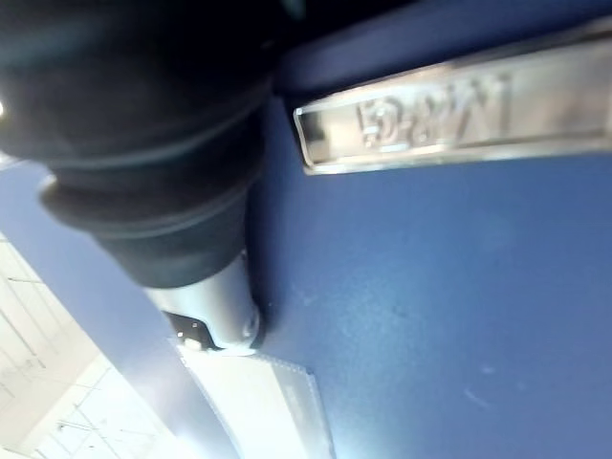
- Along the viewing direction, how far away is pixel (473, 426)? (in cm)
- 11.7cm
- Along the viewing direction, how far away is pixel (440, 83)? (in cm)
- 5.6cm
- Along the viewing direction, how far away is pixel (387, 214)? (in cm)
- 8.0cm
